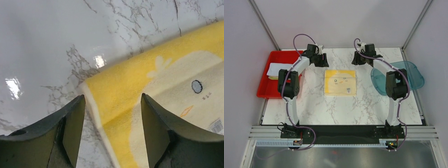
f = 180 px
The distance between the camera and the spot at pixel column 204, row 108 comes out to 11.9 inches.
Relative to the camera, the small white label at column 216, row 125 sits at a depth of 12.6 inches.
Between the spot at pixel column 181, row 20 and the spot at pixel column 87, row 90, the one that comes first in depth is the spot at pixel column 87, row 90.
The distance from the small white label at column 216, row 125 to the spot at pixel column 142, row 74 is 7.8 inches.
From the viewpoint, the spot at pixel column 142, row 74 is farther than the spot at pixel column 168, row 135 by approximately 5.9 inches.
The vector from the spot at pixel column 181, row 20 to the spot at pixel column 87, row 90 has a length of 6.5 inches.
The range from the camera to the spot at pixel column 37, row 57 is 7.3 inches.
